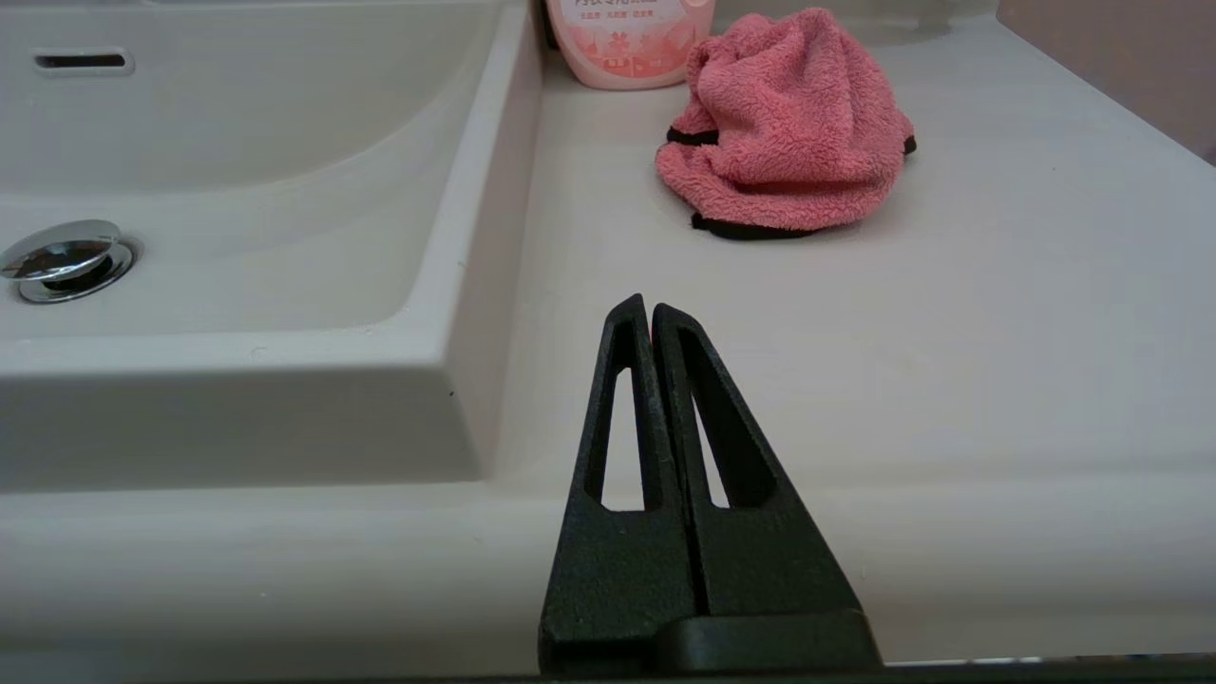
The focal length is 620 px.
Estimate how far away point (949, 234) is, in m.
0.30
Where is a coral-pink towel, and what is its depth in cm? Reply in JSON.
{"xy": [783, 123], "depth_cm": 28.3}
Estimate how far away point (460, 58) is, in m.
0.37
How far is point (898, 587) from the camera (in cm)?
19.2
